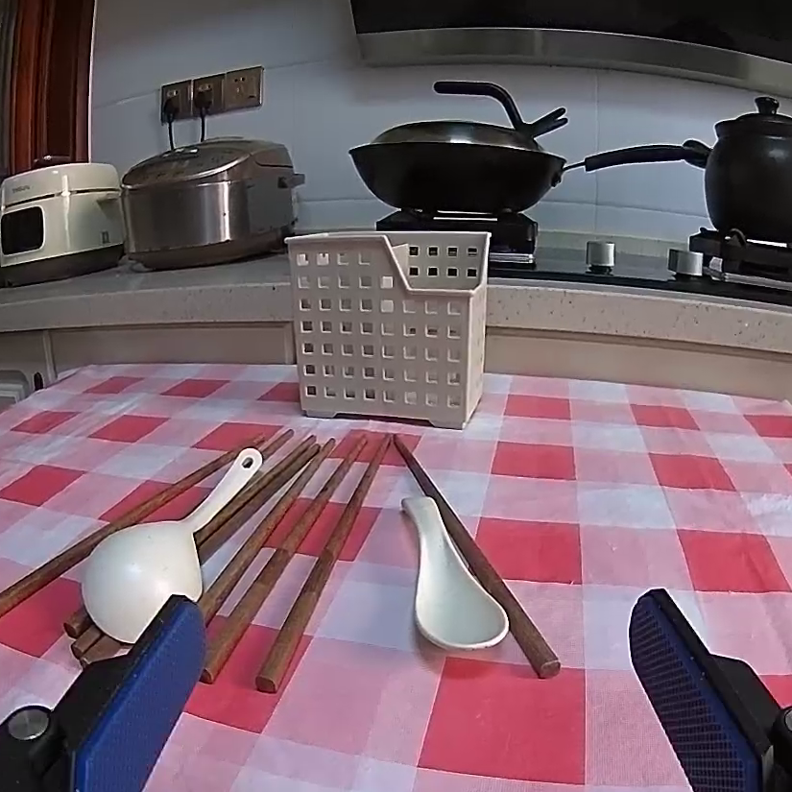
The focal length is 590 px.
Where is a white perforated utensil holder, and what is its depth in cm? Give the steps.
Pixel: (386, 307)
Edge pixels: (388, 233), (388, 417)
Apparent size = 417 − 233 = 184 px
Actual size ≈ 14.4 cm
Distance = focal length × actual size / apparent size = 590 × 14.4 / 184 = 46.2 cm
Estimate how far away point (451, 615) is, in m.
0.24
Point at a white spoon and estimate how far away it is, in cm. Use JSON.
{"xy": [146, 564], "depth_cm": 23.8}
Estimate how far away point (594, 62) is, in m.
0.88
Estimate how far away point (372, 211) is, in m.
1.12
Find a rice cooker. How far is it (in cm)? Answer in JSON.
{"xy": [60, 217], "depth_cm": 90.0}
